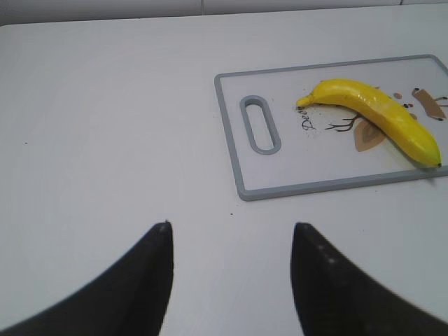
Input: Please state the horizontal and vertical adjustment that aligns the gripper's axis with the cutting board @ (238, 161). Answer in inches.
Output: 0.4 to the right, 3.1 down
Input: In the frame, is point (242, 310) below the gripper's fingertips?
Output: yes
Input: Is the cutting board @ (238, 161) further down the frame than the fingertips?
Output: no
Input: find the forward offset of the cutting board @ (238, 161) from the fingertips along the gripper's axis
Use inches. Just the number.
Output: 11.5
